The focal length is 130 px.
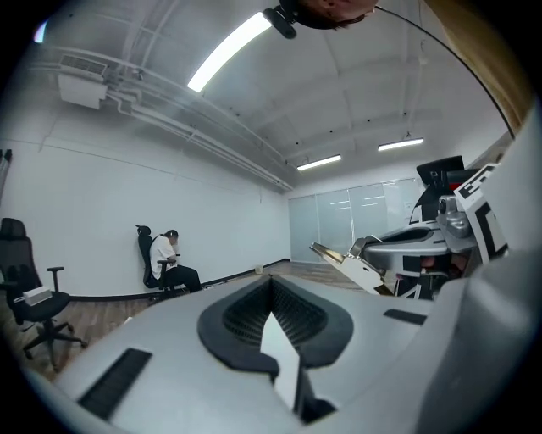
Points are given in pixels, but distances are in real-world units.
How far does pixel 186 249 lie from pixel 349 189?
179.36 inches

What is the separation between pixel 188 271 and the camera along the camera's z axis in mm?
1609

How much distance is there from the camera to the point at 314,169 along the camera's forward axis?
440.0 cm

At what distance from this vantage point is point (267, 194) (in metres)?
4.12

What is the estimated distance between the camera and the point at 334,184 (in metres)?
3.94

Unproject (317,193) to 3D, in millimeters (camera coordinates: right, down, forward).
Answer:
(1626, -777, 4267)

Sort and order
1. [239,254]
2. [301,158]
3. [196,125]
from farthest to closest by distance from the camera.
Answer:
[301,158], [239,254], [196,125]

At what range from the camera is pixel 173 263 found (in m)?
1.43

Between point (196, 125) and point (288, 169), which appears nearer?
point (196, 125)

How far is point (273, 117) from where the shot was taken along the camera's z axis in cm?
244.4

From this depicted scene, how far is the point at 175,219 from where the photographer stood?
191.6cm

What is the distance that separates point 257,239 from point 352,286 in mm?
2584

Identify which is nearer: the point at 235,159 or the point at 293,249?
the point at 235,159

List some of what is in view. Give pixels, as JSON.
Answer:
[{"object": "strip", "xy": [334, 254]}]

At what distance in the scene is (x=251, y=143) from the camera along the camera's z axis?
2829mm

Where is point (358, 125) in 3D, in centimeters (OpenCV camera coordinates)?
(234.8, -242.7, 257.5)

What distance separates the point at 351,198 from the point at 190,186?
4.29 m

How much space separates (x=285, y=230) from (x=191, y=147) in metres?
3.97
